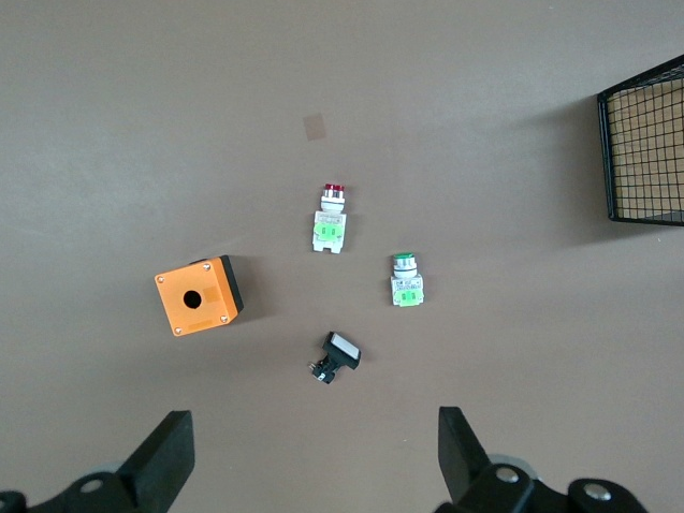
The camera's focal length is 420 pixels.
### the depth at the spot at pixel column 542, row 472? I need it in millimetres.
Roughly 569 mm from the viewpoint.

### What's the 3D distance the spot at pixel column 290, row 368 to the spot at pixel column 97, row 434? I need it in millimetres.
Somewhere around 295 mm.

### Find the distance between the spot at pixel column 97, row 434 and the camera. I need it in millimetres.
I'd say 582 mm.

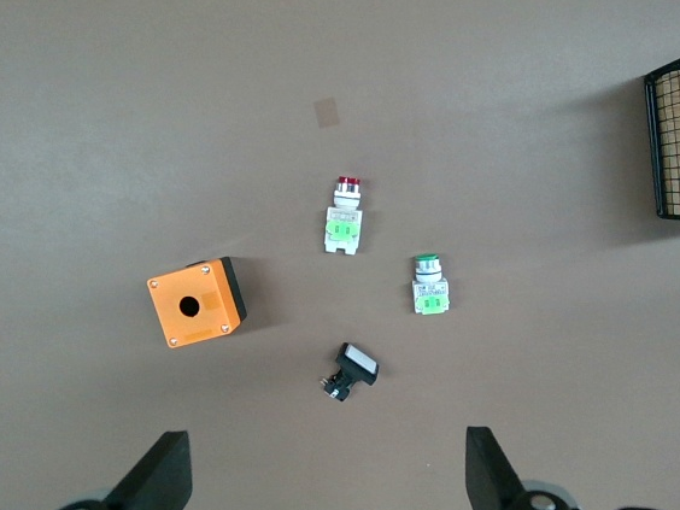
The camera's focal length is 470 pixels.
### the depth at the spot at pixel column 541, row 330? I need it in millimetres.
Roughly 531 mm from the viewpoint.

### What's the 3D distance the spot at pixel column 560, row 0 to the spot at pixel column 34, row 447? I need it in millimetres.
Somewhere around 807 mm.

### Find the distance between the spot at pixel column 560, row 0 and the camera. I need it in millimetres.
I'd say 482 mm.

